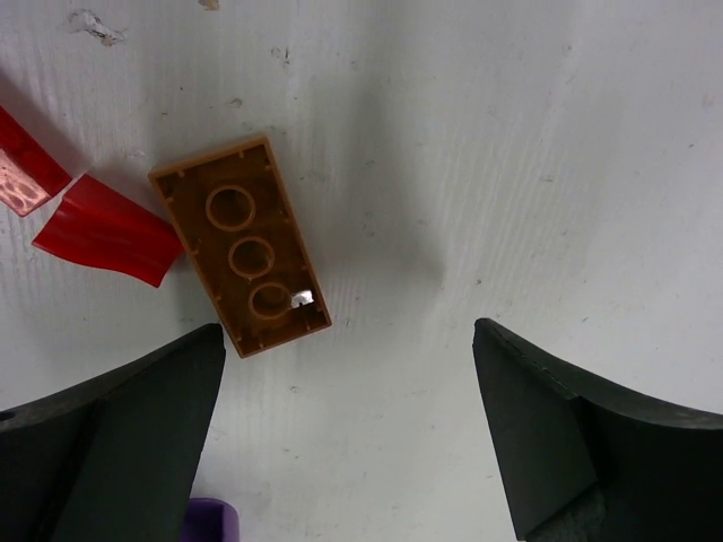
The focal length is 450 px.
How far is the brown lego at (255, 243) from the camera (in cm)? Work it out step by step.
Real size ≈ 3.1 cm
Endpoints: (194, 265), (298, 228)
Size in pixels = √((298 − 194)² + (265 − 228)²) = 110 px
Depth = focal length × real size ÷ size in pixels = 450 × 3.1 ÷ 110 = 12.7 cm
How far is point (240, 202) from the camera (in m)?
0.126
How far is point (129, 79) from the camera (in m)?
0.112
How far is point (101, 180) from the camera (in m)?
0.120
